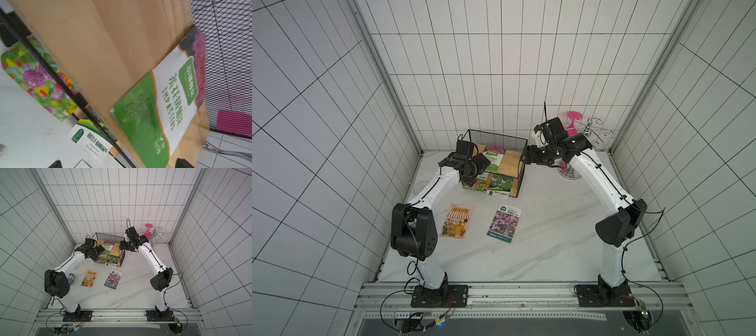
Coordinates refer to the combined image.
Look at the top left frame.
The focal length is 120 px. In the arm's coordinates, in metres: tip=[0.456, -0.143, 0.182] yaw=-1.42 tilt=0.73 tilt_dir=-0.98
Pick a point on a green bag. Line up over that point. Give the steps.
Green bag: pixel (157, 119)
Spot straight below the gripper: (63, 116)
Error right in the picture ~ 0.043 m
Error up in the picture ~ 0.029 m, ignoring height (the point only appears below the landing spot because of the viewpoint)
Picture right, in the arm's axes = (cos(yaw), sin(yaw)) = (cos(-1.42), sin(-1.42)) = (0.150, -0.989)
Picture up, in the arm's axes = (-sin(yaw), cos(yaw)) = (0.989, 0.150)
Move = error right * picture right + error up * picture up = 0.043 * (0.150, -0.989) + 0.029 * (0.989, 0.150) = (0.035, -0.038) m
Target = tip + move = (0.456, -0.143) + (0.035, -0.038) = (0.491, -0.181) m
Length of the move = sqrt(0.035**2 + (-0.038)**2) = 0.052 m
Lined up already (within 0.02 m)? 0.052 >= 0.02, so no
